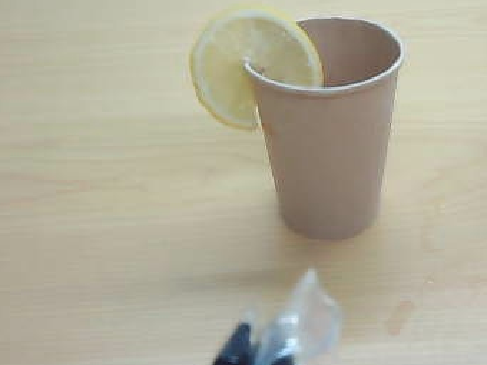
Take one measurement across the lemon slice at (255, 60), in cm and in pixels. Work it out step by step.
Actual span ≈ 5.8 cm
Edge pixels: (196, 98), (304, 30)
Span in pixels = √((304 - 196)² + (98 - 30)²) = 128 px
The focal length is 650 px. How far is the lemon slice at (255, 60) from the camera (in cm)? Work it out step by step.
Depth = focal length · actual span / span in pixels = 650 · 5.8 / 128 = 29.5 cm
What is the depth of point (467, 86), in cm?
45.1
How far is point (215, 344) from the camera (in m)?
0.274
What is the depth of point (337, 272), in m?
0.305
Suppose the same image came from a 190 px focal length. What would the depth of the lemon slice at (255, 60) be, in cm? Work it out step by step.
Depth = focal length · actual span / span in pixels = 190 · 5.8 / 128 = 8.6 cm
